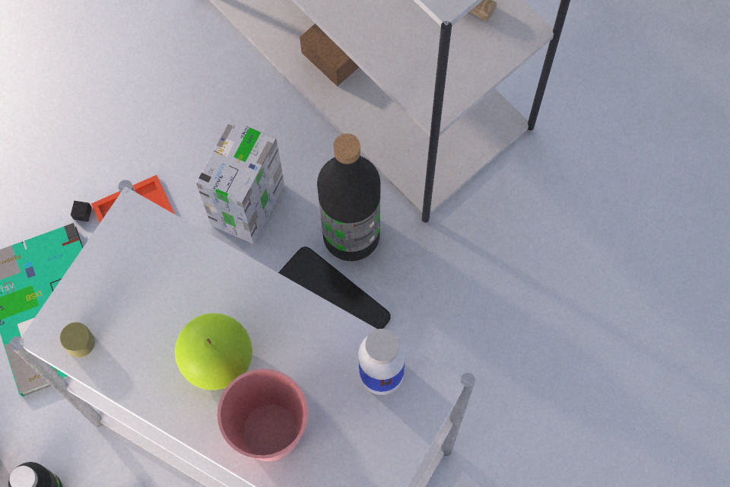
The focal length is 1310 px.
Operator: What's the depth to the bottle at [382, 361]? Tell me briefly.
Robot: Approximately 1.17 meters.
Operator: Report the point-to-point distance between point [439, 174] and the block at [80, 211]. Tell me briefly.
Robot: Just about 0.48 meters.
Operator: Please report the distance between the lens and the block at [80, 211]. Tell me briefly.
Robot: Depth: 1.74 meters.
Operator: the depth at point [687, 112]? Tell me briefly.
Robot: The depth is 1.80 meters.
